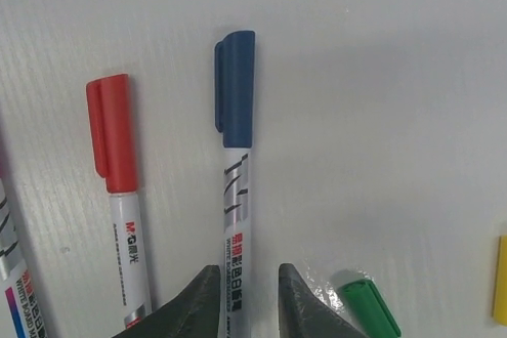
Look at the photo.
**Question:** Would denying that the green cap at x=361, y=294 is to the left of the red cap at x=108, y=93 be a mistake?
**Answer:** No.

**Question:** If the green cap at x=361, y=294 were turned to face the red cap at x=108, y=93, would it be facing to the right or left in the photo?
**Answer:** Left.

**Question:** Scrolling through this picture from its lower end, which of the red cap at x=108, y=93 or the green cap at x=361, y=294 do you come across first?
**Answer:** The green cap.

